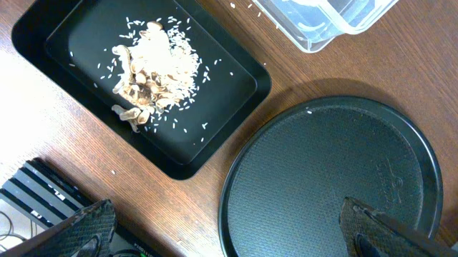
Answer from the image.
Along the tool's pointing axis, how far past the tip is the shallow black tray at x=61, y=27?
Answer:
About 25.9 centimeters.
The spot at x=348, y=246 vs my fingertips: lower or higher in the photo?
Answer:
Lower.
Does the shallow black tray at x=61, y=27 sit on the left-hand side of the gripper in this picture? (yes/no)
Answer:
yes
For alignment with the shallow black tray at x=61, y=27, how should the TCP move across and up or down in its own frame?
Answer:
Left by 22.2 centimeters and up by 5.9 centimeters.
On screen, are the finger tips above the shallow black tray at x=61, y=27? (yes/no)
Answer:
No.
